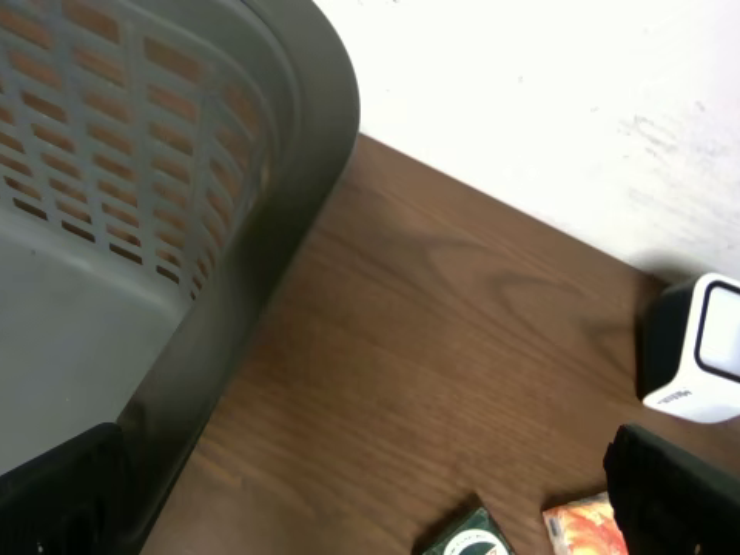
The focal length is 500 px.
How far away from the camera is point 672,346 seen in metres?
0.46

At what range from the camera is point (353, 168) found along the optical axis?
1.643 ft

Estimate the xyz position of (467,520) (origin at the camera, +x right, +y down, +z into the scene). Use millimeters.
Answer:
(71, 178, 366)

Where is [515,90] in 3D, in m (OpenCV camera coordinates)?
(0.125, -0.161, 0.430)

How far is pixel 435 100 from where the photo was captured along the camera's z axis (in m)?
0.46

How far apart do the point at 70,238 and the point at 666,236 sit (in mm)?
538

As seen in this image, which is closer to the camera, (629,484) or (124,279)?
(629,484)

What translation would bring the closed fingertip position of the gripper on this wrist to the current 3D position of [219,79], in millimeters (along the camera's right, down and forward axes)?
(-54, -108, 91)

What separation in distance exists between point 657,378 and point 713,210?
0.17m

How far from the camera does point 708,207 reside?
0.47 metres

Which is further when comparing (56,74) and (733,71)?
(733,71)

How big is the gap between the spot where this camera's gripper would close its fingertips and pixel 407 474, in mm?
323

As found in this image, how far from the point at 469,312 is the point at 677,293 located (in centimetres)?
20.1

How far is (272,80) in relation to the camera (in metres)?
0.16

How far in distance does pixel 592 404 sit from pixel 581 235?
0.18 m

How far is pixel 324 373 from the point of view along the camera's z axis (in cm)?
40.5

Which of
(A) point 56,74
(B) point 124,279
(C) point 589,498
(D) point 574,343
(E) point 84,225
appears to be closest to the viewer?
(A) point 56,74

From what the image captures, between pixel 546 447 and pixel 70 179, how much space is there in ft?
1.36

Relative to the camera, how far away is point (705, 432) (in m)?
0.49

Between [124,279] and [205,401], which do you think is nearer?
[205,401]

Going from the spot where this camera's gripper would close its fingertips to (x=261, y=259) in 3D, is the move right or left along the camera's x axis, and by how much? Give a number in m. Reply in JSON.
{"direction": "left", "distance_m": 0.025}

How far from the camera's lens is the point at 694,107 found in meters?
0.39

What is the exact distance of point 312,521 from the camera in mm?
358

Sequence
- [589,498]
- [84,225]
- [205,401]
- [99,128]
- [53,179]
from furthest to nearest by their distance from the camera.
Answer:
1. [589,498]
2. [84,225]
3. [53,179]
4. [99,128]
5. [205,401]

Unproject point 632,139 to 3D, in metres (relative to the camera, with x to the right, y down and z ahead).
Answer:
(0.226, -0.119, 0.433)

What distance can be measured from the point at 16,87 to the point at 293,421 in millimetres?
274

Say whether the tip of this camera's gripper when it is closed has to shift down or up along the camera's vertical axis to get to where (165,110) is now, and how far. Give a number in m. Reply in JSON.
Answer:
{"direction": "up", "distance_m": 0.106}
